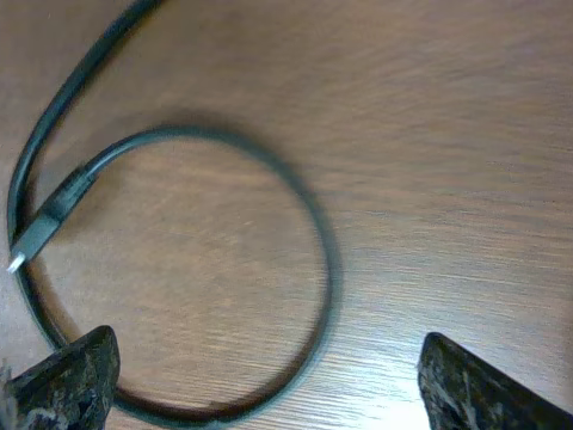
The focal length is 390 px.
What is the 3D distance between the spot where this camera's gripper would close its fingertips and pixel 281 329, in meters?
0.088

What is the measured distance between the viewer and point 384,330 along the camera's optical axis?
0.590 ft

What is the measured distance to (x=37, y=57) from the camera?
16.5 centimetres

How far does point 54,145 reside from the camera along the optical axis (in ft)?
0.558

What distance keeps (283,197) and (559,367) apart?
14.9 centimetres

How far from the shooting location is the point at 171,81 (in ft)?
0.543

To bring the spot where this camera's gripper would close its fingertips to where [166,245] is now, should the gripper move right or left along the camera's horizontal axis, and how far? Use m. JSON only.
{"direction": "left", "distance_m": 0.051}

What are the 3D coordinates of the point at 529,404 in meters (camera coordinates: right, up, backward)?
(0.039, -0.030, -0.063)

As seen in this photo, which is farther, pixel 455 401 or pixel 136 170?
pixel 136 170

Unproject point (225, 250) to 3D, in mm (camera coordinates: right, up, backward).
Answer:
(-28, -16, -176)

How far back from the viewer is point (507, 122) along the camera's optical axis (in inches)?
6.53

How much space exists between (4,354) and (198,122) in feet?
0.492

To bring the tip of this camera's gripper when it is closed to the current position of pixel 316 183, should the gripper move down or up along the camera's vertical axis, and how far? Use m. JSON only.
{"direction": "up", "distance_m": 0.048}

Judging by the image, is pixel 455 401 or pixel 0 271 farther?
pixel 0 271

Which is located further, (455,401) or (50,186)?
(50,186)

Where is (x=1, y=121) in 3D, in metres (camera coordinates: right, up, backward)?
(-0.129, 0.042, -0.169)

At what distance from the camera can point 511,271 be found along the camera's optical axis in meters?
0.175

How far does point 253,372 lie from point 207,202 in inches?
3.29

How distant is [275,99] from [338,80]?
0.091ft

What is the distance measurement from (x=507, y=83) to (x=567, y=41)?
0.028 m

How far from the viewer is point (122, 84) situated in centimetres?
16.6

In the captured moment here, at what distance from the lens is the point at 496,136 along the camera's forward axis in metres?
0.167

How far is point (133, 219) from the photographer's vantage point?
0.174 m

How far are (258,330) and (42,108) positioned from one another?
0.140 m

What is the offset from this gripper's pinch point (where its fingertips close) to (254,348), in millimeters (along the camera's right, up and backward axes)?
(-11, -28, -87)
